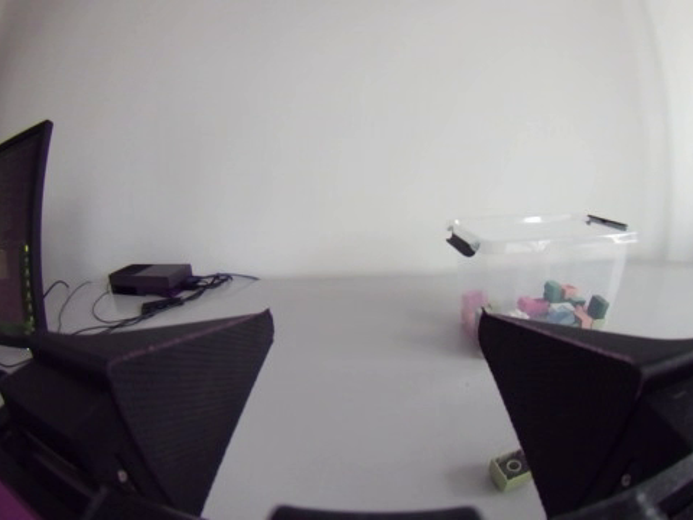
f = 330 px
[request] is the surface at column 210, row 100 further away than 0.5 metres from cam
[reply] yes
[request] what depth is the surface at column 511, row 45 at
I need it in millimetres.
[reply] Maybe 624 millimetres.
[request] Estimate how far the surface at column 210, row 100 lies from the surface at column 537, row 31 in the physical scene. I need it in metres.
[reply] My estimate is 0.903 metres.
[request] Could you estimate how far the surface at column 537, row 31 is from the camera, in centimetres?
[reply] 59.8 centimetres, roughly.
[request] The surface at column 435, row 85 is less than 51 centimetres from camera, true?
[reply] no
